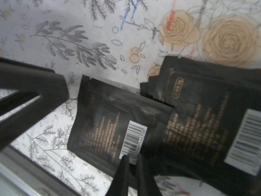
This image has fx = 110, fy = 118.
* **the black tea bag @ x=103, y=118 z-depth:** 0.10 m
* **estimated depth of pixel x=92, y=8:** 0.11 m
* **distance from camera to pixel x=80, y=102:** 0.11 m
